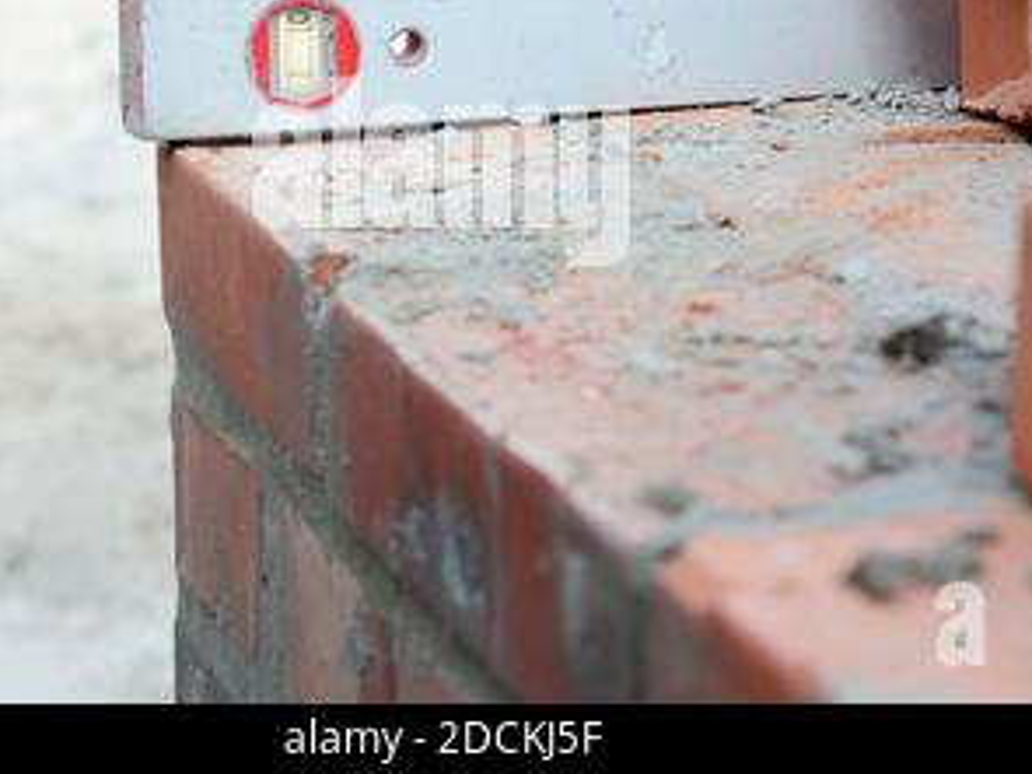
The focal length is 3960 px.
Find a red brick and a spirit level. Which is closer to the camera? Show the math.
Red brick: at (411, 474), depth ~ 102.0 cm
Spirit level: at (533, 36), depth ~ 130.2 cm
Comparison: 102.0 < 130.2
Closer to the camera: red brick
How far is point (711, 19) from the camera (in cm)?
132.6
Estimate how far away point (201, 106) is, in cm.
126.6
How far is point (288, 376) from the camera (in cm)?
112.2
